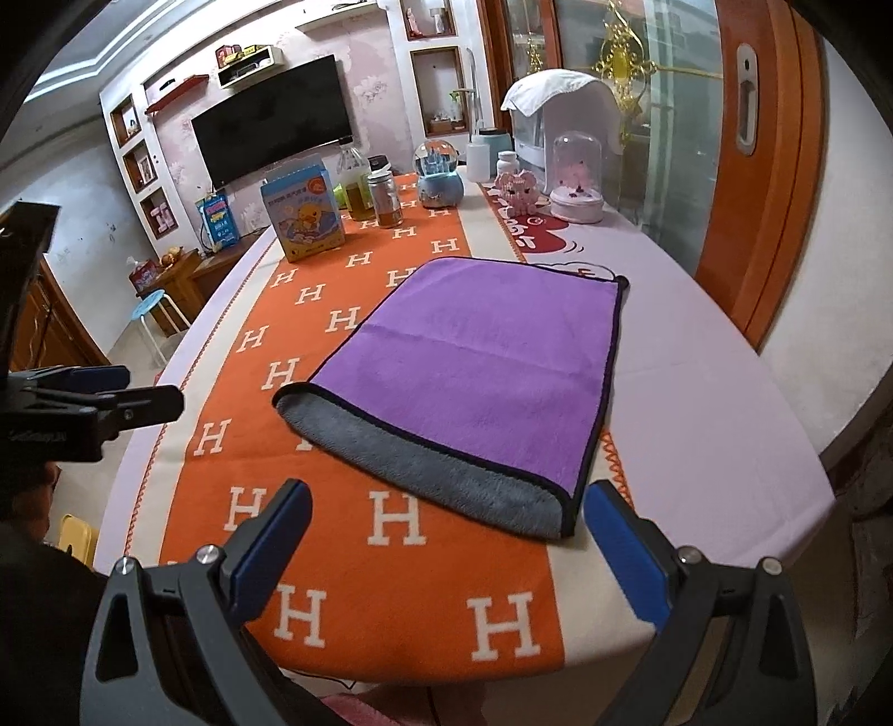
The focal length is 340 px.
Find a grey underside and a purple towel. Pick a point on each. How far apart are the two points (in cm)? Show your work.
Grey underside: at (507, 502), depth ~ 23.3 cm
Purple towel: at (469, 391), depth ~ 31.5 cm
Difference across the image ~ 8.1 cm
Depth difference = 31.5 - 23.3 = 8.2 cm
Straight-line distance = sqrt(difference across the image**2 + depth difference**2) = sqrt(8.1**2 + 8.2**2) = 11.5 cm
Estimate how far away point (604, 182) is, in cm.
60.2
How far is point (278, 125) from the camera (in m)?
1.56
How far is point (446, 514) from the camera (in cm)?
24.5
